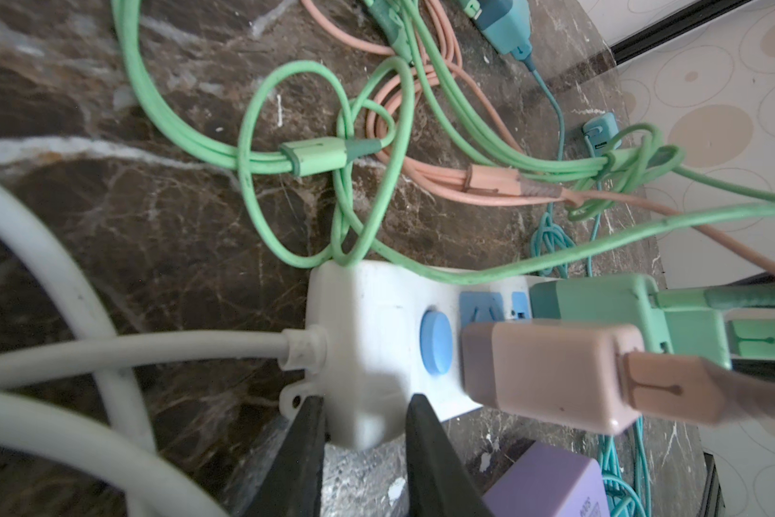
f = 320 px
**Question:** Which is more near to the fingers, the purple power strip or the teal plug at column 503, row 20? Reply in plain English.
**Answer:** Looks like the purple power strip.

